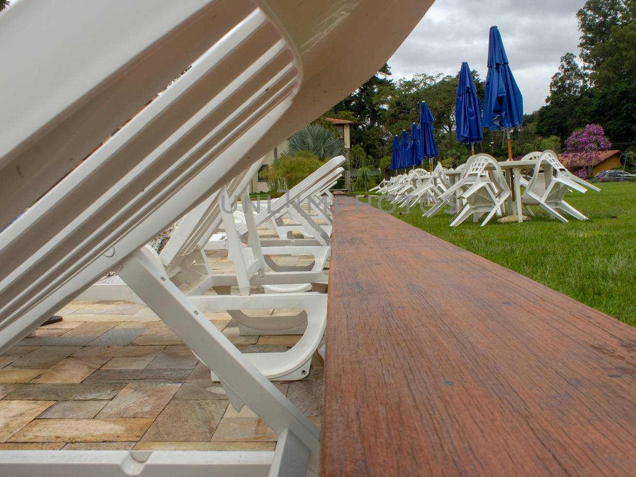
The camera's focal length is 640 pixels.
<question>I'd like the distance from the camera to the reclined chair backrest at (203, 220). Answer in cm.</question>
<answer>293.9</answer>
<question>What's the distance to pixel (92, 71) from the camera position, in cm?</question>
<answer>119.6</answer>
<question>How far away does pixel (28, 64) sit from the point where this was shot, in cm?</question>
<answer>119.9</answer>
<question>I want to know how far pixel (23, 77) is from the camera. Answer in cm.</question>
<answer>119.8</answer>
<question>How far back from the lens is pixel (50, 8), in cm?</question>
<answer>119.9</answer>
